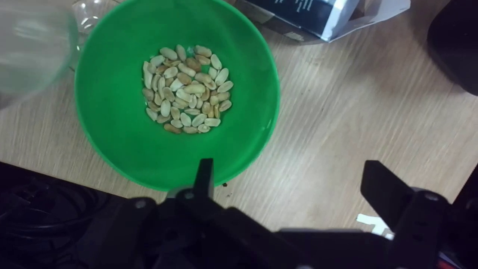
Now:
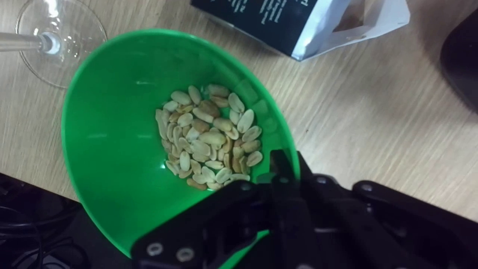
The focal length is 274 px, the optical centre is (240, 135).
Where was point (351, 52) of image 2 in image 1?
[355, 39]
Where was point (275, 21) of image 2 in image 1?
[308, 9]
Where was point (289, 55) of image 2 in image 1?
[317, 38]
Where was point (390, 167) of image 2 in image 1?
[393, 136]
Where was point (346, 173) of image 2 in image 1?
[357, 145]
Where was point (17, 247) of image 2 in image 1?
[47, 249]
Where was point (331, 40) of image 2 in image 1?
[347, 26]
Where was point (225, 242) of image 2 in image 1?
on the gripper
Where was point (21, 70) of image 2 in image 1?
[62, 70]
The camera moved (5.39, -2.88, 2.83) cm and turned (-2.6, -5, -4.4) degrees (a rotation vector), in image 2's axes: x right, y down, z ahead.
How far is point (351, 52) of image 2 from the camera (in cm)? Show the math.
Same point in image 1: (355, 39)
Lens distortion: small
Corrected for the turn = (355, 39) rotated by (2.6, 5, 4.4) degrees = (395, 31)
Shift in x = 395 − 351 = 44 px
Pixels from centre = 395 − 240 = 155 px
Depth = (focal length × move right − pixels from centre × move ahead) ÷ shift = (274 × 5.39 − 155 × 2.83) ÷ 44 = (1476.86 − 438.65) ÷ 44 = 1038.21 ÷ 44 = 23.6 cm
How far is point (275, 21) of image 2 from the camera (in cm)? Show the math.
Same point in image 1: (308, 9)
Lens distortion: small
Corrected for the turn = (308, 9) rotated by (2.6, 5, 4.4) degrees = (346, -3)
Shift in x = 346 − 275 = 71 px
Pixels from centre = 346 − 240 = 106 px
Depth = (focal length × move right − pixels from centre × move ahead) ÷ shift = (274 × 5.39 − 106 × 2.83) ÷ 71 = (1476.86 − 299.98) ÷ 71 = 1176.88 ÷ 71 = 16.6 cm
